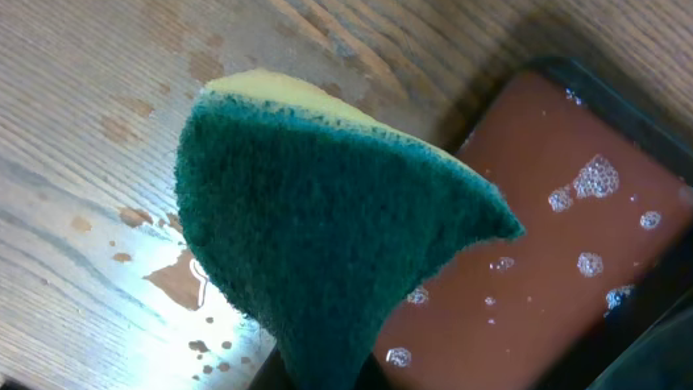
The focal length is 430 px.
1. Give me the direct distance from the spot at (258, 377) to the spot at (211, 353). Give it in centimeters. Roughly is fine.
31
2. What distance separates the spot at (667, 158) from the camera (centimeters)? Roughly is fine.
30
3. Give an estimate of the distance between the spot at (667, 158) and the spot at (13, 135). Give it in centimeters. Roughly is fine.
46
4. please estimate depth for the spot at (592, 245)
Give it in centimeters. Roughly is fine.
32
